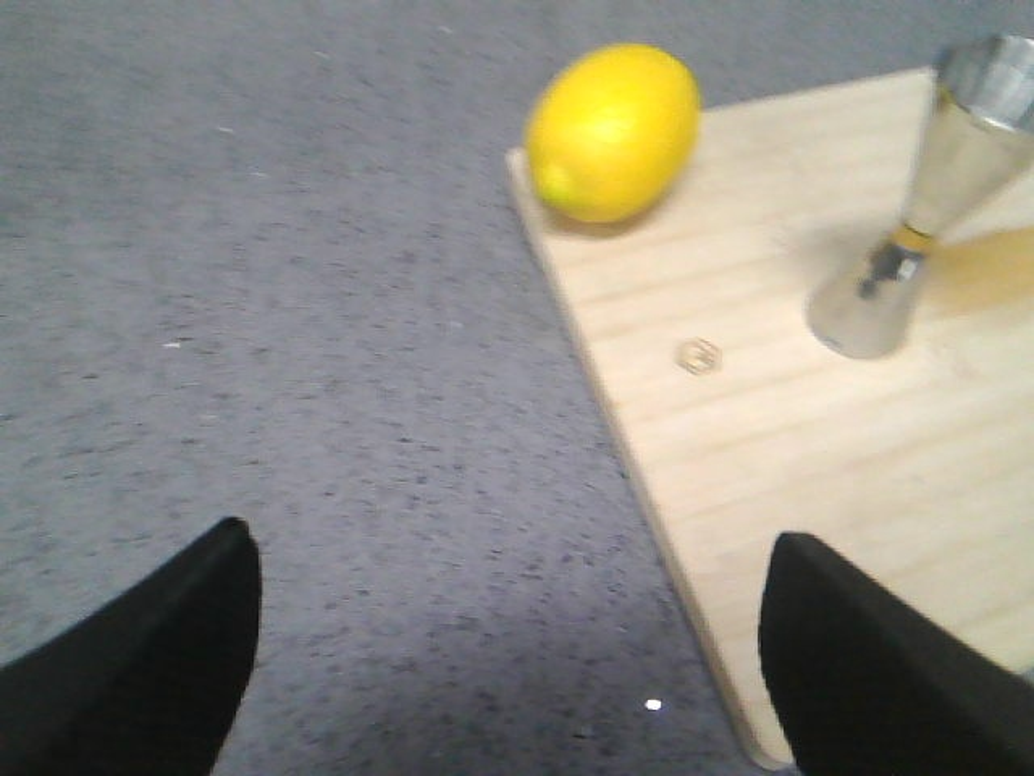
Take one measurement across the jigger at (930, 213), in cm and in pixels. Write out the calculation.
Physical span: about 12.1 cm
Endpoints: (854, 357), (1024, 39)
Apparent span = sqrt((1024 - 854)^2 + (357 - 39)^2) = 361 px
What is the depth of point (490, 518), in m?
0.290
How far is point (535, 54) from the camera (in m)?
0.444
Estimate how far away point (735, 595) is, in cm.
26.1
